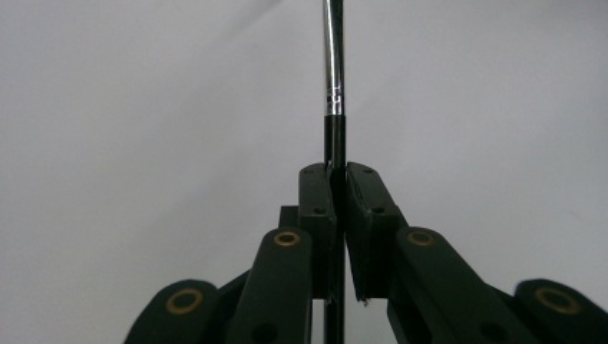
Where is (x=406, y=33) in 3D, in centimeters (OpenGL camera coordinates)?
(7.0, 9.4, -21.0)

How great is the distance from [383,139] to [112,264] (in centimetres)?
16.2

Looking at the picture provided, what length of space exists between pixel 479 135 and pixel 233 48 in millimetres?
165

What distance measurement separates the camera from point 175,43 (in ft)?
0.678

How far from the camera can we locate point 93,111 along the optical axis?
0.189 metres

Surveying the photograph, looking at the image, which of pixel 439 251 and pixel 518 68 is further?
pixel 518 68

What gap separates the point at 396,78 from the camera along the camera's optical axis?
0.650 feet

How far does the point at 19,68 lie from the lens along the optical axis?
0.654 ft

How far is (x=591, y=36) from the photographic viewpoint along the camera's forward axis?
0.209 m

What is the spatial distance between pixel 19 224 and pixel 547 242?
0.926 feet

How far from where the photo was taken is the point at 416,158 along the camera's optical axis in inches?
7.08

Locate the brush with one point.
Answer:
(330, 73)

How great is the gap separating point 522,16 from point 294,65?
0.165 m

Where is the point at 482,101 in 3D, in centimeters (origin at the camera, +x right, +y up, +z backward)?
(11.2, 4.4, -19.3)

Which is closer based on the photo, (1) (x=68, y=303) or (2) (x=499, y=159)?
(1) (x=68, y=303)

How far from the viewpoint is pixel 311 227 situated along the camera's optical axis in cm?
7.2

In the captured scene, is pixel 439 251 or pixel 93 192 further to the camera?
pixel 93 192

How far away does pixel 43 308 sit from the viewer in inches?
5.98
